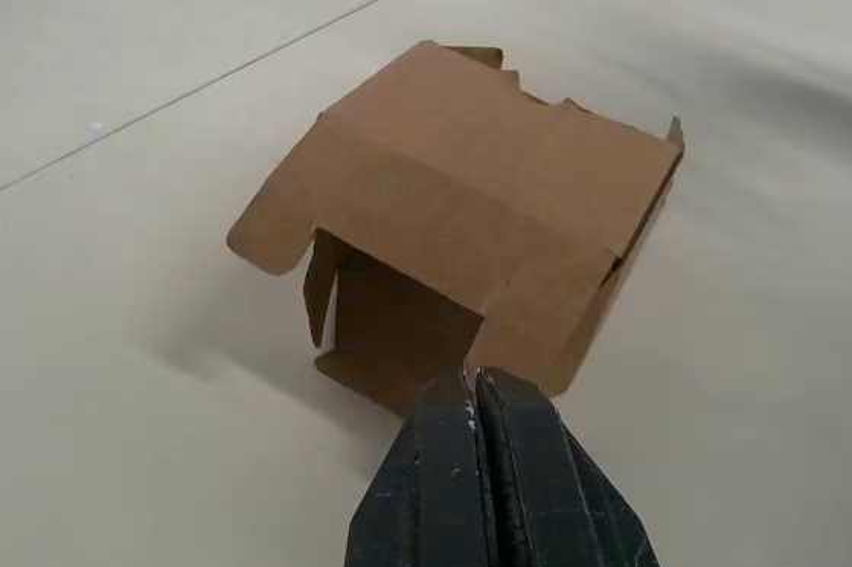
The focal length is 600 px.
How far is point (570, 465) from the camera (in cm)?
6.6
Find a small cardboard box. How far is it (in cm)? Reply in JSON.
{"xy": [473, 212], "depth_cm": 16.4}
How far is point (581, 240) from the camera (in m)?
0.159
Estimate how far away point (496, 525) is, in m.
0.064
